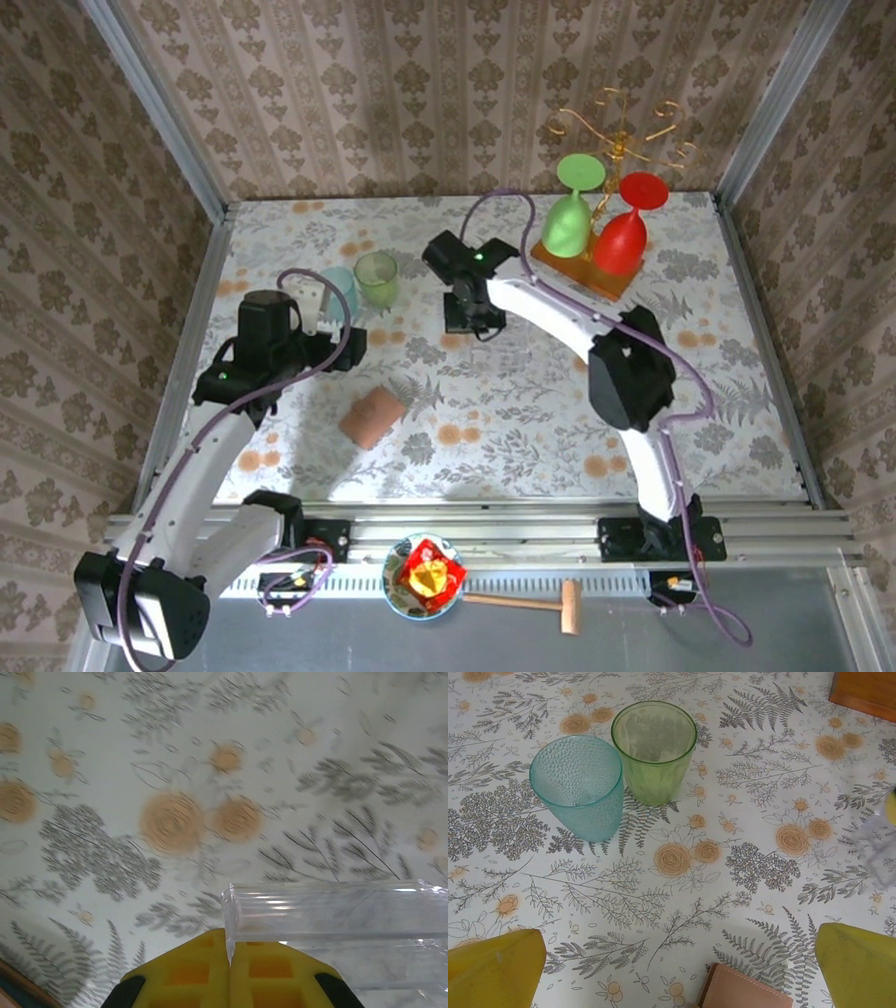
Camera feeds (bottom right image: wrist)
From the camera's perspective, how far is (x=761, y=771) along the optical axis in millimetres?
368

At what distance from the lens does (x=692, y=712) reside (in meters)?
0.404

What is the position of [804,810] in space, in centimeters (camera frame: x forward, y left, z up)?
(34.7, -16.6, 3.9)

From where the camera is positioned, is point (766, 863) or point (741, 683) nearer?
point (766, 863)

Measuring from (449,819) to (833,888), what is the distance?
444 millimetres

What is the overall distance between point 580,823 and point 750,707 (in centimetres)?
32.7

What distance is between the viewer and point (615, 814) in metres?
0.263

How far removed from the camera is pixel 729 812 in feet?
1.108

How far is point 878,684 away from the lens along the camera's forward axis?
436 millimetres

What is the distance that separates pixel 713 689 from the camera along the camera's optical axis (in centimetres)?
42.8

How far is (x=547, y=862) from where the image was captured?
0.967ft

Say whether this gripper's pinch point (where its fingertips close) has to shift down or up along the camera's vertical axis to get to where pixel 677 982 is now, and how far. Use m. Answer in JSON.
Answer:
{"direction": "down", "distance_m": 0.100}

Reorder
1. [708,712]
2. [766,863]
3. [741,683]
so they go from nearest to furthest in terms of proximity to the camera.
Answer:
[766,863], [708,712], [741,683]

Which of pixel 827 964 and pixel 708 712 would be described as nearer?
pixel 827 964

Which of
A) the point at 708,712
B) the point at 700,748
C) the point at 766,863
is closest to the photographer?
the point at 766,863

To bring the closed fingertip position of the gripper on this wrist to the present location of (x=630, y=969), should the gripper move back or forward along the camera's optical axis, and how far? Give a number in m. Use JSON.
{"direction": "forward", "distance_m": 0.165}

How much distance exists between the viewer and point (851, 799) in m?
0.360

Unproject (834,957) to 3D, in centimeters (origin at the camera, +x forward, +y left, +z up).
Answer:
(8.3, -4.9, -3.6)

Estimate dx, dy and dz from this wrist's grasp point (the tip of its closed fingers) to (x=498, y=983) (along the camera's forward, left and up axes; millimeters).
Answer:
(-21, 49, -4)

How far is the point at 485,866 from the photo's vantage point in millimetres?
288

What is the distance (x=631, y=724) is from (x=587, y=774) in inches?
2.75

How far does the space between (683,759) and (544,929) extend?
213mm

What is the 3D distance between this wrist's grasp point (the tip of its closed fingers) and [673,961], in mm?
190

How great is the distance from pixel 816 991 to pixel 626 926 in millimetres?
195

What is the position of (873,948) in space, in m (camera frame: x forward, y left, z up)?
(0.071, -0.052, -0.028)

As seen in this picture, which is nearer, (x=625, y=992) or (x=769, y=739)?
(x=625, y=992)

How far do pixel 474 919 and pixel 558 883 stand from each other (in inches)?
3.32
